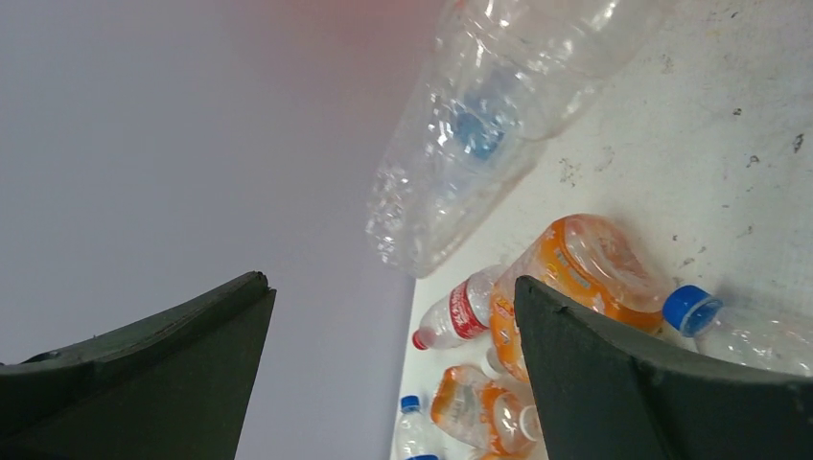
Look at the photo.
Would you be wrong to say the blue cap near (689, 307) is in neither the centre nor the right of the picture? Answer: yes
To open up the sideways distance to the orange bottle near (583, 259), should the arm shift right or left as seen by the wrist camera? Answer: left
